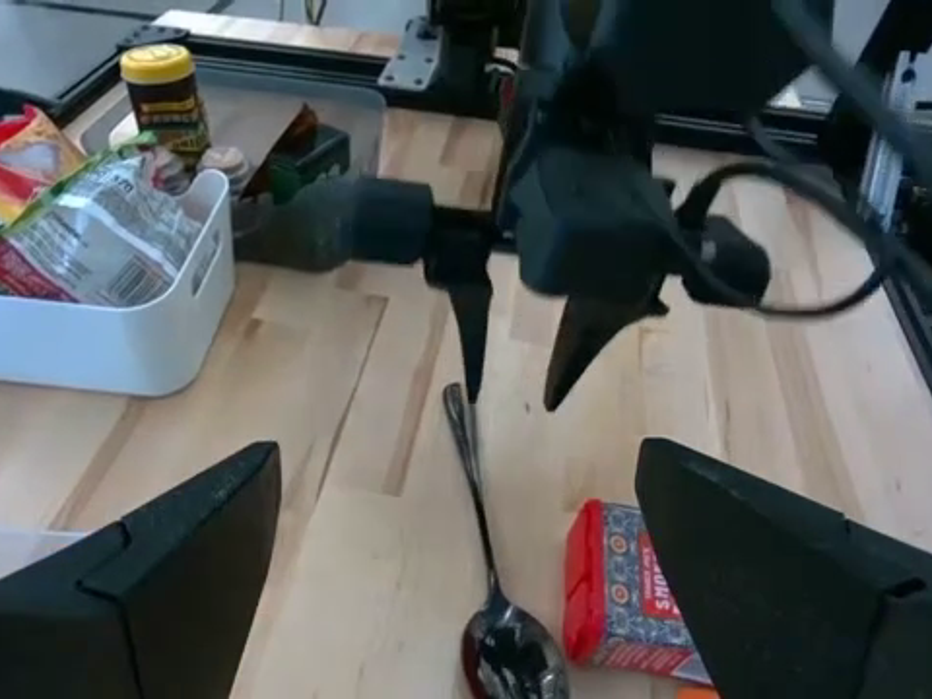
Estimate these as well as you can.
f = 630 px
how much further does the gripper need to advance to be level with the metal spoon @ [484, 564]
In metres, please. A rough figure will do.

Roughly 0.17 m.

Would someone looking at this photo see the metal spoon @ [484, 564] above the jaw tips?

No.

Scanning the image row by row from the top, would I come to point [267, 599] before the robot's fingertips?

No.

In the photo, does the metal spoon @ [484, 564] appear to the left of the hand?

No.

